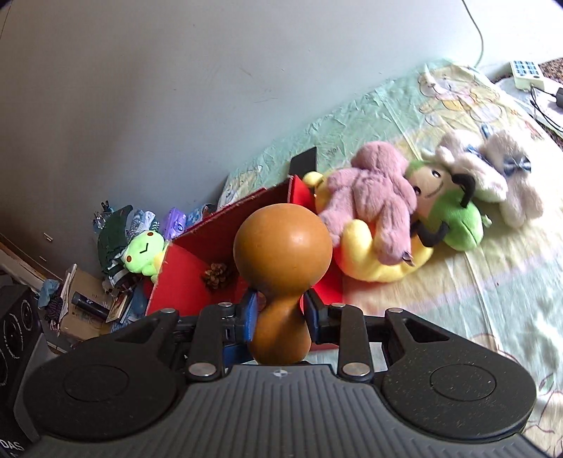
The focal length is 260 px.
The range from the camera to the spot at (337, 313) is 9.5 cm.
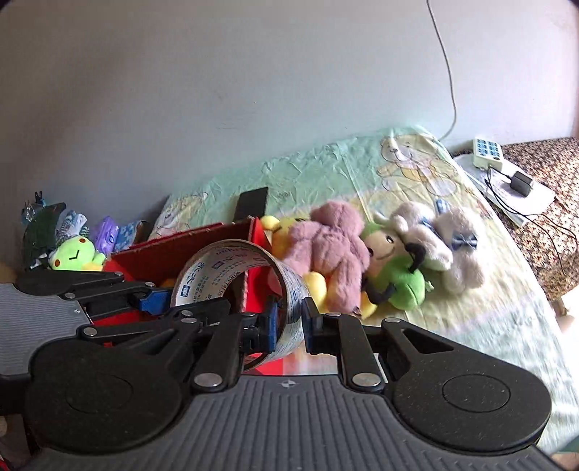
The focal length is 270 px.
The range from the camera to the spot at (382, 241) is 34.0 cm.
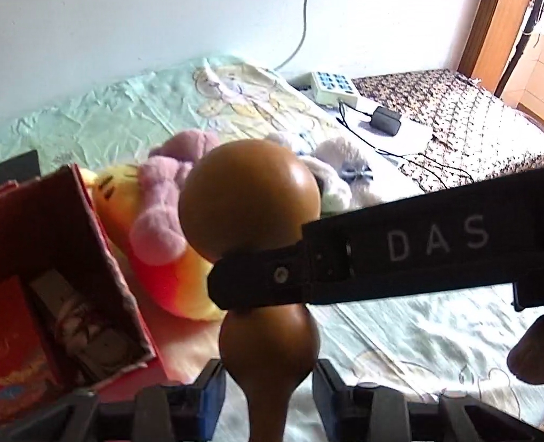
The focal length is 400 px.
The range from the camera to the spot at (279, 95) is 65.5 cm.
